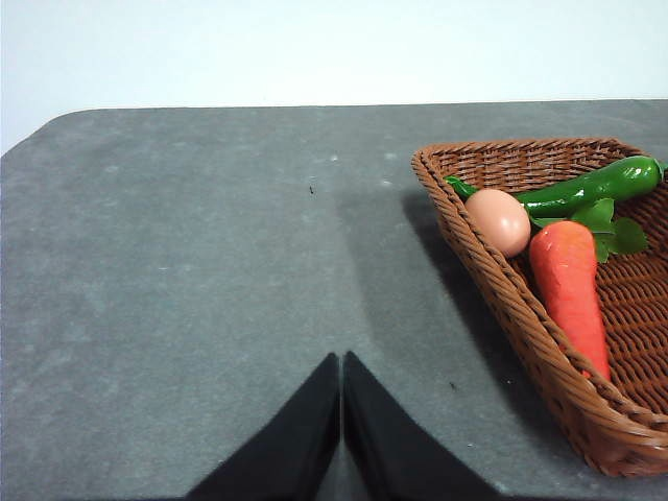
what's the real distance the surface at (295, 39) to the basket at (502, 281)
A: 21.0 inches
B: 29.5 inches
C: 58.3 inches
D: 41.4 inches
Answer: A
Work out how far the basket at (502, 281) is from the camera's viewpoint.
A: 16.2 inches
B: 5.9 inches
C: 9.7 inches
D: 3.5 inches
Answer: C
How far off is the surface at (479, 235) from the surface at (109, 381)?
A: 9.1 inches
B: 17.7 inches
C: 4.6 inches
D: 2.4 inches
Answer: A
